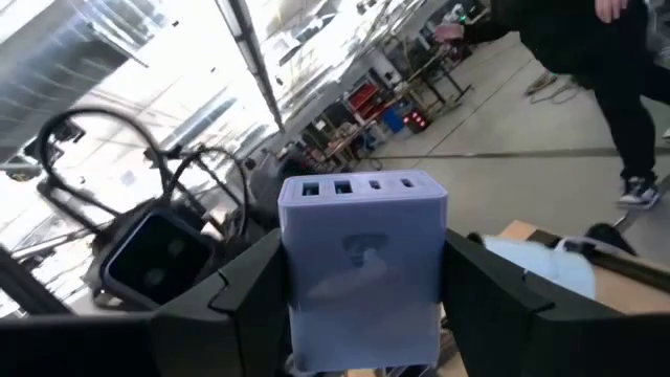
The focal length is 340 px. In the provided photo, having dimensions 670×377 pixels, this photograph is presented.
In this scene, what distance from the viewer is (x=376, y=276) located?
9.2 cm

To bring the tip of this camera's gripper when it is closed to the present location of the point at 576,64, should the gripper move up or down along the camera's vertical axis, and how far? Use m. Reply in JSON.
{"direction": "up", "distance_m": 0.507}

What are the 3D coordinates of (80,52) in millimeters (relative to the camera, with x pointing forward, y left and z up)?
(2036, 1536, 813)

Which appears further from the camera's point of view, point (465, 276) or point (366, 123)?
point (366, 123)

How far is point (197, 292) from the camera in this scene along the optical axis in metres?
0.066

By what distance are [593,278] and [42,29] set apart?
2.539 meters

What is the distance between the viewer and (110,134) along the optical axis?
3612mm

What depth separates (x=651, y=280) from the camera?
46.0 centimetres

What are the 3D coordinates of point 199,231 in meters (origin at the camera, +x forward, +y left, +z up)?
(0.199, 0.079, -0.026)

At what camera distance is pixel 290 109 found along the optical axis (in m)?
5.449

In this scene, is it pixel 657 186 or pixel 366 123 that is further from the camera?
pixel 366 123

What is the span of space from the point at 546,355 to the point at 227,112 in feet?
17.064

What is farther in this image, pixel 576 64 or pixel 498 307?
pixel 576 64

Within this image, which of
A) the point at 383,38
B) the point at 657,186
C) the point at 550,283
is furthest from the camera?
the point at 383,38

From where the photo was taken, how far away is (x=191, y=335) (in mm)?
46

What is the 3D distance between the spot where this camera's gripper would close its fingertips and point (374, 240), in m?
0.020

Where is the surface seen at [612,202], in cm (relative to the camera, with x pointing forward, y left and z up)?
(183.2, -152.3, -8.4)

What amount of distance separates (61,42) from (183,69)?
1.695 meters

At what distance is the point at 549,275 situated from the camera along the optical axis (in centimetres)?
44.3

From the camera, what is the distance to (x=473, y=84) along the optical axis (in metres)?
6.054

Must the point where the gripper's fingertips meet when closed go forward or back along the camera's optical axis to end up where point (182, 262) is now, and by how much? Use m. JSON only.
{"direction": "forward", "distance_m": 0.079}

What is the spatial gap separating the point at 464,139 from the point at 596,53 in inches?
127.12

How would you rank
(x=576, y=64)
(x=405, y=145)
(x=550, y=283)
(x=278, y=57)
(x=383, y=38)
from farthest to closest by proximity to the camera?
(x=405, y=145) > (x=383, y=38) > (x=278, y=57) > (x=576, y=64) > (x=550, y=283)

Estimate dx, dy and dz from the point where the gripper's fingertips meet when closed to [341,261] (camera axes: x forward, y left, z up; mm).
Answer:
(-19, 8, -1)

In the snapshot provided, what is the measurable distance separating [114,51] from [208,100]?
2492mm

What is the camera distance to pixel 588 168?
7.227 ft

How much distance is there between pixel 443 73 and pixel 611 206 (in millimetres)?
4881
